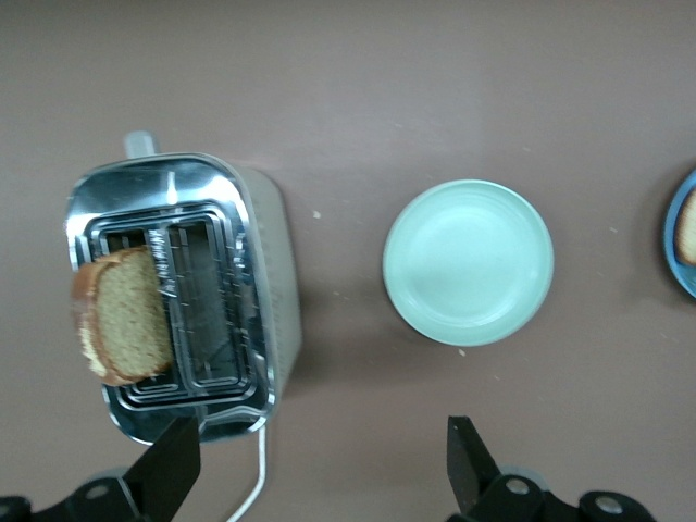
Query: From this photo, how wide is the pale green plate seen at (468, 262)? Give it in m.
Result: 0.203 m
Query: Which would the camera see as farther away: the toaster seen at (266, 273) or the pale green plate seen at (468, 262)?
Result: the pale green plate
